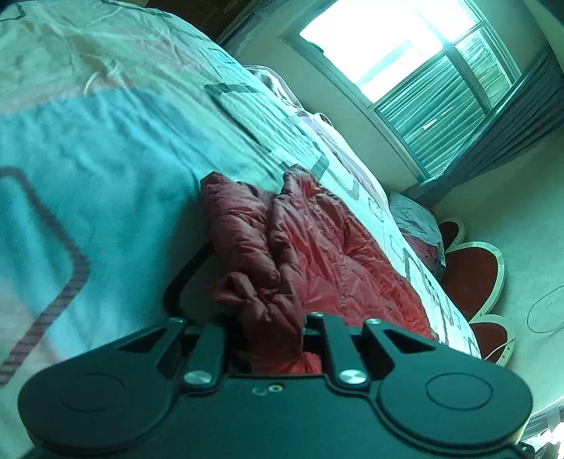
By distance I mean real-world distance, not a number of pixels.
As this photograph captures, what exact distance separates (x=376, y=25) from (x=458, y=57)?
2.099ft

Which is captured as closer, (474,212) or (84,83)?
(84,83)

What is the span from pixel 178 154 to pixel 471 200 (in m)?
2.254

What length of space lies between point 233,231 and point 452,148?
2178mm

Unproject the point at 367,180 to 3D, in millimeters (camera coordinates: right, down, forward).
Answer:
(295, -191, 811)

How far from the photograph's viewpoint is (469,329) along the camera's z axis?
2.726 feet

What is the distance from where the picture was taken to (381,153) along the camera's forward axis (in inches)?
68.74

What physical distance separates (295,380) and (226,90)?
1.407 ft

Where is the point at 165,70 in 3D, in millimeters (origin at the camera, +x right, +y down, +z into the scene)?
(-152, -230, 283)

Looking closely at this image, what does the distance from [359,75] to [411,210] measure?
3.356 ft

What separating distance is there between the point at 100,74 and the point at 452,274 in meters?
1.905

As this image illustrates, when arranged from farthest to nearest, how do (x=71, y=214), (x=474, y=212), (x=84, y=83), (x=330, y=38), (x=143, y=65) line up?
1. (x=474, y=212)
2. (x=330, y=38)
3. (x=143, y=65)
4. (x=84, y=83)
5. (x=71, y=214)

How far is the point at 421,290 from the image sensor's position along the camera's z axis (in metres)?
0.559

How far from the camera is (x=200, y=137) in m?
0.261

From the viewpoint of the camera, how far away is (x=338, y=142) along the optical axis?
0.805m

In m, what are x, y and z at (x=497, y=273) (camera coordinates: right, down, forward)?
(1.320, 0.201, 1.165)

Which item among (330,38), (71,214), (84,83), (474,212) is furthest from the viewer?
(474,212)

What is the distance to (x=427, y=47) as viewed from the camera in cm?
127.7

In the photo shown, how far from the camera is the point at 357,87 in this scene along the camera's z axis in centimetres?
160.1

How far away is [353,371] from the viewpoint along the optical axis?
6.3 cm

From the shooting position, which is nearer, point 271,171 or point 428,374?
point 428,374

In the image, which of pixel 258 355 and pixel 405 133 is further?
pixel 405 133

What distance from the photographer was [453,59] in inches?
48.82
